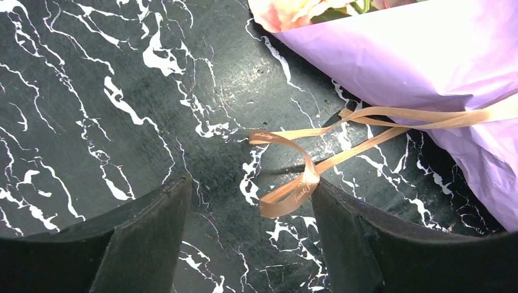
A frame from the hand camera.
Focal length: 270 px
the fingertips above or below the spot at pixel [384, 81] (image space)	Below.
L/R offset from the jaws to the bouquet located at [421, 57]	Right: 0.12 metres.
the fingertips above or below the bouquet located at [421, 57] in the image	Below.
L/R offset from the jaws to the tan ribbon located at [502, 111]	Right: 0.17 metres.
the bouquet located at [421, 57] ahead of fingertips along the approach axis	0.08 metres.
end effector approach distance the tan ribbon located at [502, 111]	0.05 metres.
